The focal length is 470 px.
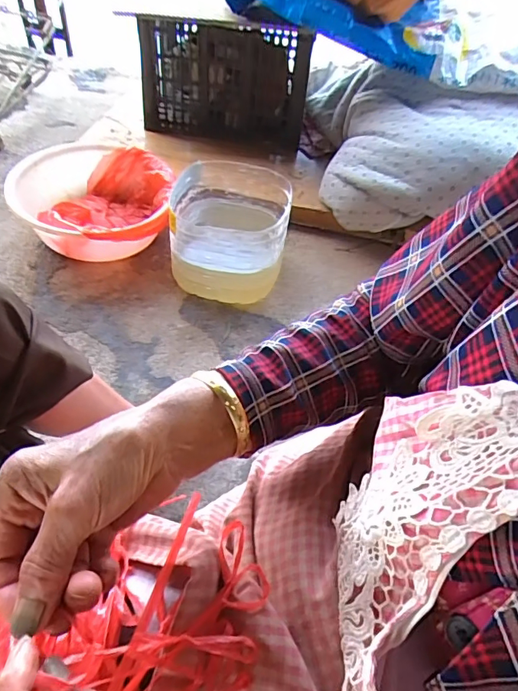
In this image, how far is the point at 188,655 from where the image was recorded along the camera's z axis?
0.272 meters

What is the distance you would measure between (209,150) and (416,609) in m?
1.359

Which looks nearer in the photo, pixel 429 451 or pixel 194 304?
pixel 429 451

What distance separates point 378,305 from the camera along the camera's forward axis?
34.7cm

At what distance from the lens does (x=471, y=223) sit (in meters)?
0.266

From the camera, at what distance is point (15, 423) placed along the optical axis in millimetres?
505

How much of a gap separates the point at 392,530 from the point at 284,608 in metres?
0.101

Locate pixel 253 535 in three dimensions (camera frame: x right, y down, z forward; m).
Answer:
(-0.004, 0.138, 0.336)

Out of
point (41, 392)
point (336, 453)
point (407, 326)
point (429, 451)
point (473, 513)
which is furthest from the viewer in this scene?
point (41, 392)

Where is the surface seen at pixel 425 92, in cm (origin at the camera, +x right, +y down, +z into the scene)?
(39.8, -60.4, 114.7)

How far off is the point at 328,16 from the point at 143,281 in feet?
2.358

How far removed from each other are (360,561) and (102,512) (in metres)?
0.146

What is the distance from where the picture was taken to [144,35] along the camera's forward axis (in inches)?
49.66

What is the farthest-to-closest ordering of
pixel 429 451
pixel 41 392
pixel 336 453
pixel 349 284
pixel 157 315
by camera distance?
pixel 349 284, pixel 157 315, pixel 41 392, pixel 336 453, pixel 429 451

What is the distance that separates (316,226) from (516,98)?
1.728ft

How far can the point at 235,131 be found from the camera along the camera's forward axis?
1410 millimetres

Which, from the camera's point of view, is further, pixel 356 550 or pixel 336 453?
pixel 336 453

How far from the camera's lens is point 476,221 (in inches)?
10.33

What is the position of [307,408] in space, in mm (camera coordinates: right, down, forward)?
(34, 45, 332)

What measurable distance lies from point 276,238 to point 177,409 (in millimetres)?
739

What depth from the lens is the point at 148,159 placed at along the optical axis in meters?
1.181

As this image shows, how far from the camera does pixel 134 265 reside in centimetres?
111.3

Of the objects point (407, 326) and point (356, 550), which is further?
point (407, 326)
